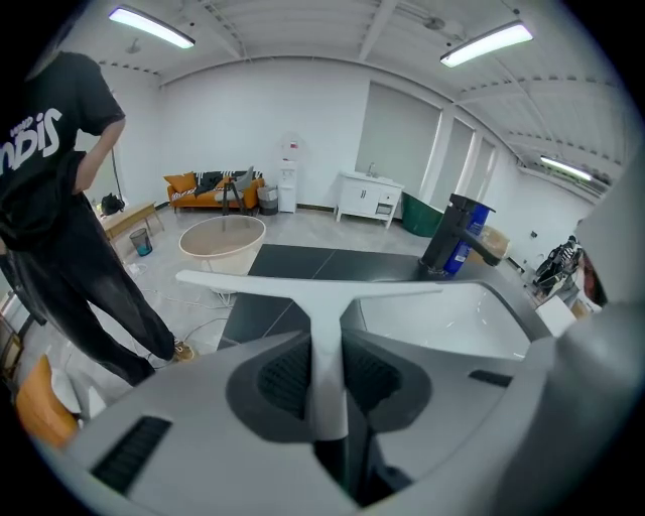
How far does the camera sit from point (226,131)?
From where the picture was taken, point (226,131) is about 179.3 cm away.
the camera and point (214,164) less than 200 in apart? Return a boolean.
true
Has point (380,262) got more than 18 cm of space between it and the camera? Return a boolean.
true
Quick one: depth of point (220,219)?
The estimated depth of point (220,219) from the camera is 108.4 cm.
